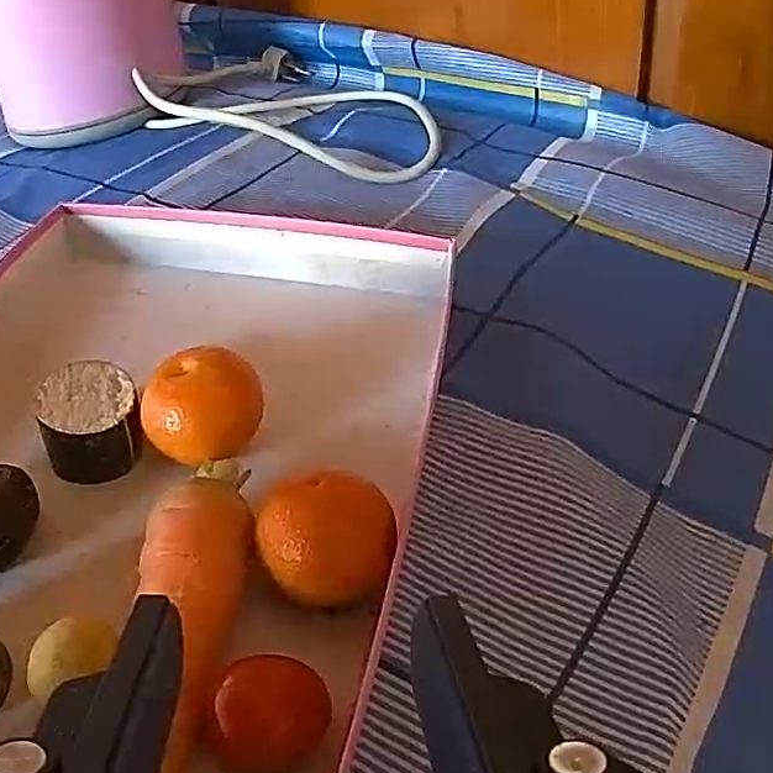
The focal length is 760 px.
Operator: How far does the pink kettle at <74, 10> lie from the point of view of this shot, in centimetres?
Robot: Maybe 43.9 centimetres.
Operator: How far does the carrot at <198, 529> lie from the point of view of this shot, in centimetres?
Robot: Maybe 20.1 centimetres.
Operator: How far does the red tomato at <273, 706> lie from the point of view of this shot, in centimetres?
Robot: Maybe 16.6 centimetres.
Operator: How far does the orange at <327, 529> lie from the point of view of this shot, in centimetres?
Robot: Maybe 19.5 centimetres.
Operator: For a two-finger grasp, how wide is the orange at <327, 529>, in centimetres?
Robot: My estimate is 3.6 centimetres.
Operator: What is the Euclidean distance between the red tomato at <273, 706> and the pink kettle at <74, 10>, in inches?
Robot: roughly 17.9 inches
